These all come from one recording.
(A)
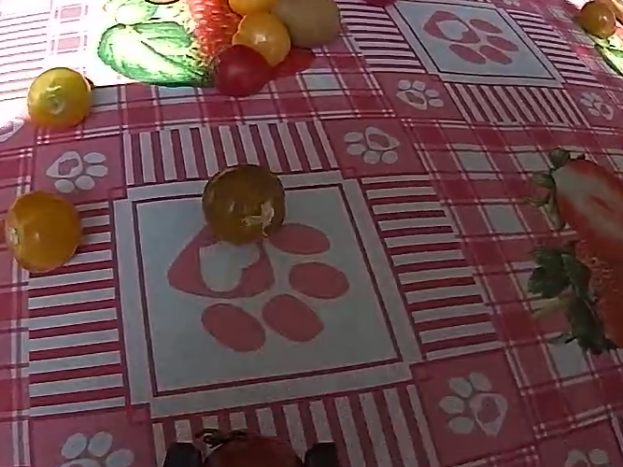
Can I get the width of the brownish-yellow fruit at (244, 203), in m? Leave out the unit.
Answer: 0.022
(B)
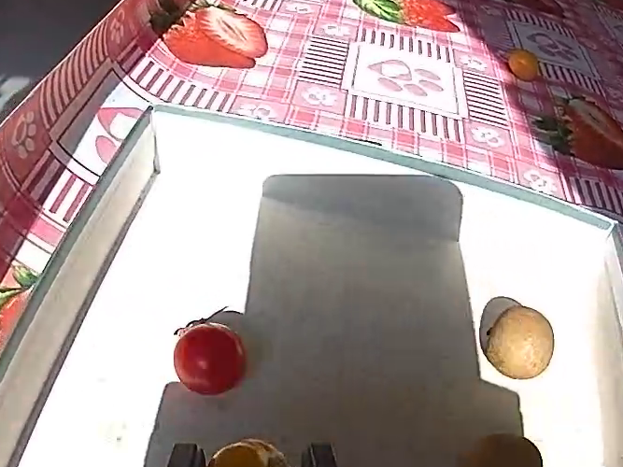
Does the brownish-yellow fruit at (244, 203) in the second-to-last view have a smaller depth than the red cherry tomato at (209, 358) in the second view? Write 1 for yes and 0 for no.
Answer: 1
